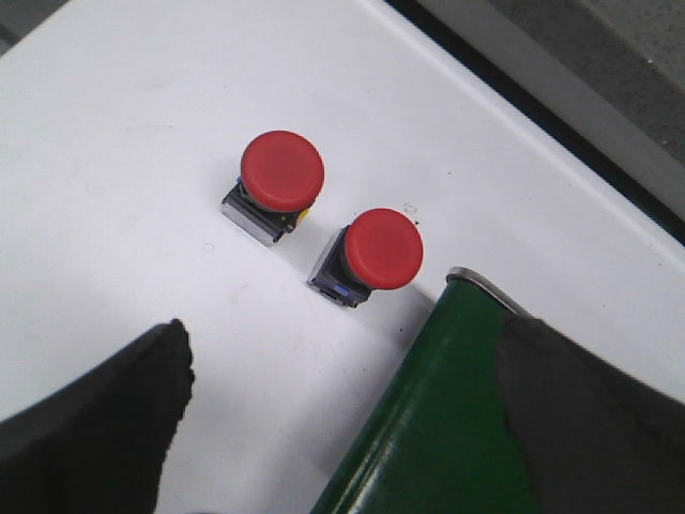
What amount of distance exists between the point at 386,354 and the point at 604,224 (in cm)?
19.3

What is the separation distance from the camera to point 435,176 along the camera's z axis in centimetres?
34.7

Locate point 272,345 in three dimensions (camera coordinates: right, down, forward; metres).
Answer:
(-0.039, 0.062, 0.290)

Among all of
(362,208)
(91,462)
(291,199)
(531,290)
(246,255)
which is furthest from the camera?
(531,290)

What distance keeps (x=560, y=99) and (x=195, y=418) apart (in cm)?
30.4

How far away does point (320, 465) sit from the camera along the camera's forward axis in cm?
28.2

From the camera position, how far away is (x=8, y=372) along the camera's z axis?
25.1 cm

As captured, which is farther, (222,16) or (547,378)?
(222,16)

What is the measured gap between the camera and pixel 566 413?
0.290 feet

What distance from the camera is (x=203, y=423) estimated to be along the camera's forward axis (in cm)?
27.0

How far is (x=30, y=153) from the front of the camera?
0.910 feet

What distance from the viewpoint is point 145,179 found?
29.1cm

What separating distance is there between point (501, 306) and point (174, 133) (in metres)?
0.202

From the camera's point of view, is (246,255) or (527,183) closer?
(246,255)

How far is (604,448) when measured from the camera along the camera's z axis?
7.8cm

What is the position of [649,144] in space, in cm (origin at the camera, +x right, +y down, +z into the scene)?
(19.9, -5.8, 34.4)

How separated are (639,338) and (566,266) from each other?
0.072 m

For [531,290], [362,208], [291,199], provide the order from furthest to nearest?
[531,290] → [362,208] → [291,199]

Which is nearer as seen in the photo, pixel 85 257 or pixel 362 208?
pixel 85 257

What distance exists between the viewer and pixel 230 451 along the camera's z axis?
271mm

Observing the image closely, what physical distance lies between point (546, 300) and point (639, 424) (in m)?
0.295

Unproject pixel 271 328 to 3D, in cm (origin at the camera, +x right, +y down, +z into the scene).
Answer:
(-4.0, 5.3, 29.2)

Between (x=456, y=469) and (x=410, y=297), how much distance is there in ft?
0.362
